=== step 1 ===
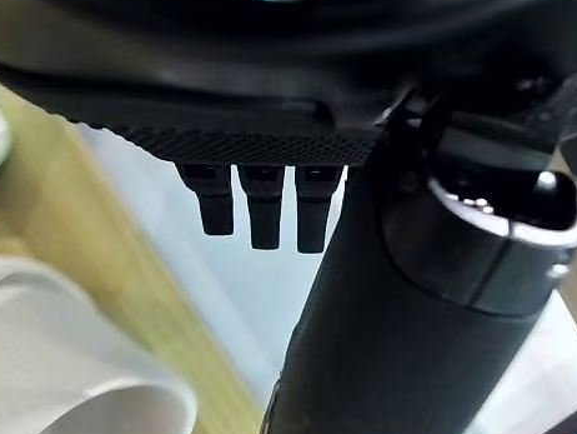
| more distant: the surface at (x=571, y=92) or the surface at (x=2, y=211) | The surface at (x=2, y=211) |
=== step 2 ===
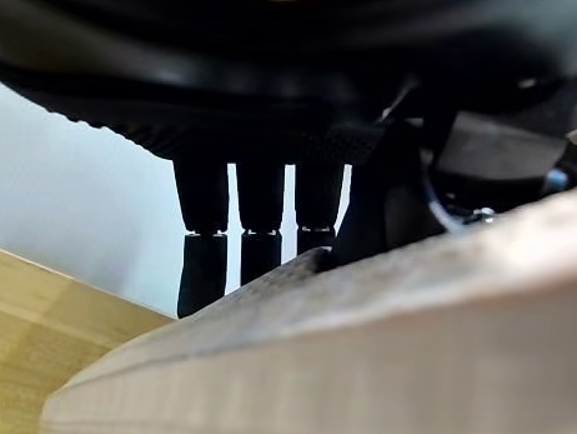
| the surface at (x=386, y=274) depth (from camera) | 6 centimeters |
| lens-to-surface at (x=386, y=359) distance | 6 centimeters |
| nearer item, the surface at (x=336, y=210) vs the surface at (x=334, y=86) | The surface at (x=334, y=86) |
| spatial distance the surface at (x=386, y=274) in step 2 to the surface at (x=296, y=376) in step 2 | 2 centimeters |
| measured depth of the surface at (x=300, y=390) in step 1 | 7 centimeters |
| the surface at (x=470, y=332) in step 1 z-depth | 6 centimeters |
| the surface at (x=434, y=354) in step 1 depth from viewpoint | 6 centimeters |
